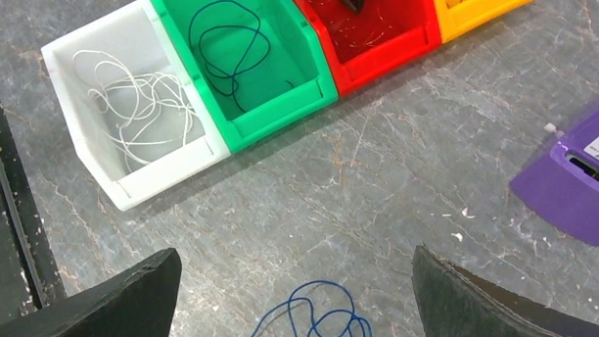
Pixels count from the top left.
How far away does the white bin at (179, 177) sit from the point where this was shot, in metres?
The white bin at (179, 177) sits about 0.410 metres away.
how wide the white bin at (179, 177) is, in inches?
Approximately 4.7 inches.
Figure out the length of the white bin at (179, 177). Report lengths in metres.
close to 0.186 metres
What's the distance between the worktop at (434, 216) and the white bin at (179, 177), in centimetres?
It's about 24.6 centimetres.
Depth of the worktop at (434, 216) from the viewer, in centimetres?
It's about 39.9 centimetres away.
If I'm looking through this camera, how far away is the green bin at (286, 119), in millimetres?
Approximately 413 millimetres.
